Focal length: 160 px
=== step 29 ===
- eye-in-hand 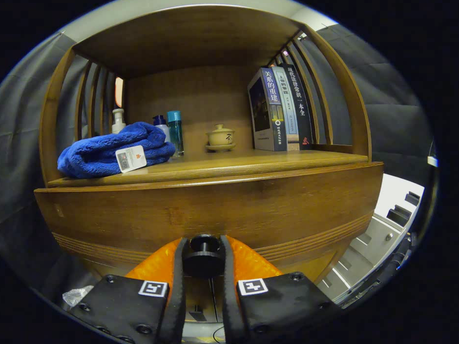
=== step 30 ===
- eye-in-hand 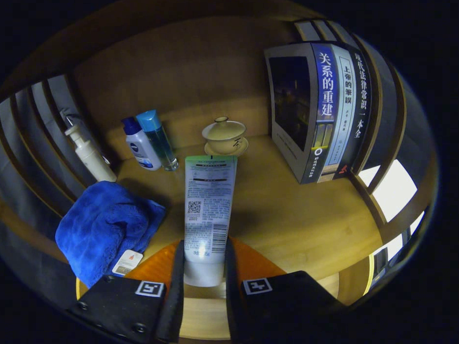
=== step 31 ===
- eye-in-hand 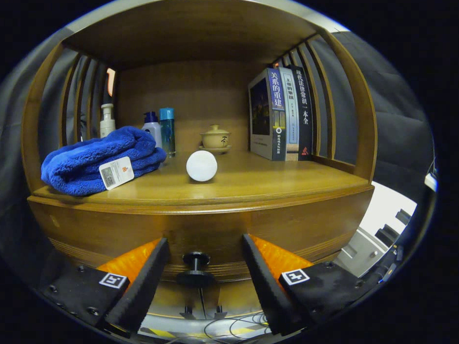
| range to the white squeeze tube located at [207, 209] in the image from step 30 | 11.6 cm. |
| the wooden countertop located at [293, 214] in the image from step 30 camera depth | 22.1 cm. |
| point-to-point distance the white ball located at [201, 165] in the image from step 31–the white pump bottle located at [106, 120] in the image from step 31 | 36.4 cm. |
